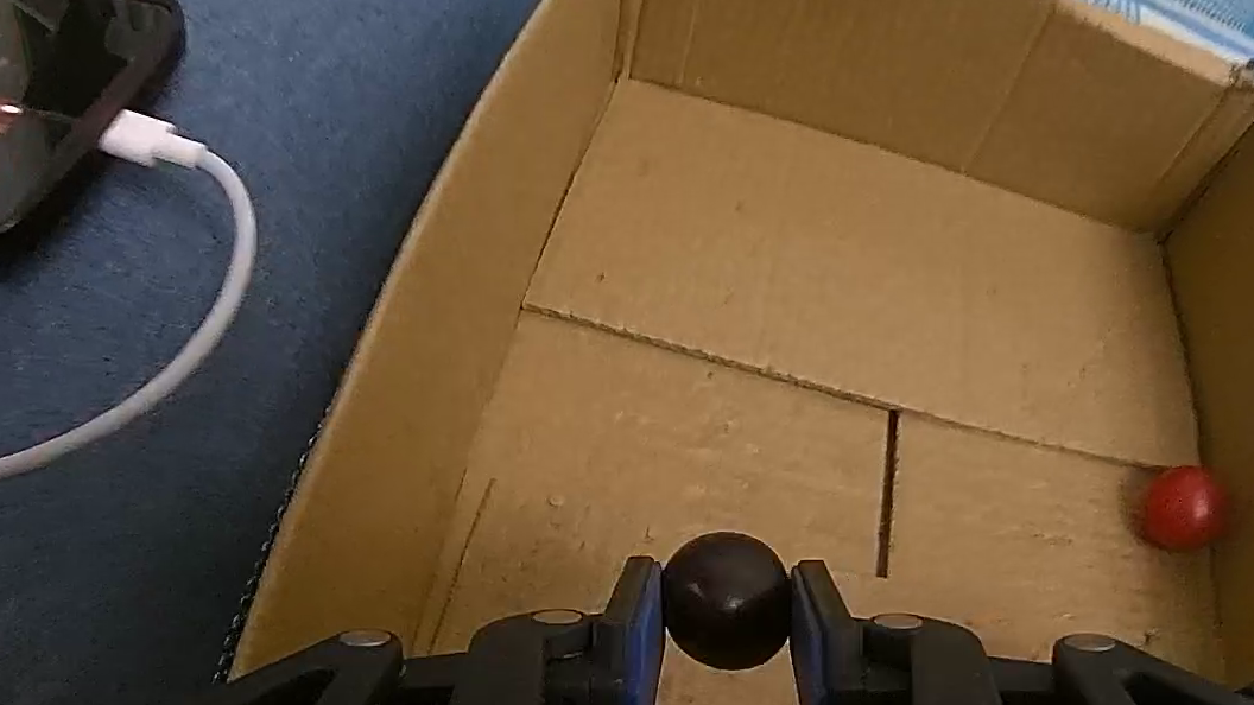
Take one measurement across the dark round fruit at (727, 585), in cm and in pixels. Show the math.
True size ≈ 2.3 cm
Edge pixels: (727, 532), (727, 671)
Size in the image = 671 - 532 = 139 px
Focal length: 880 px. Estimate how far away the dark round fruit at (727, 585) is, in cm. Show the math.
Depth = focal length * true size / size in the image = 880 * 2.3 / 139 = 14.6 cm
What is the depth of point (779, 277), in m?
0.33
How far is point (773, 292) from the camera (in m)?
0.32
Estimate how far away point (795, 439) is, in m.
0.29
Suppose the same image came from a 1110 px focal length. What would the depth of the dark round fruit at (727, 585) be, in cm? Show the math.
Depth = focal length * true size / size in the image = 1110 * 2.3 / 139 = 18.4 cm
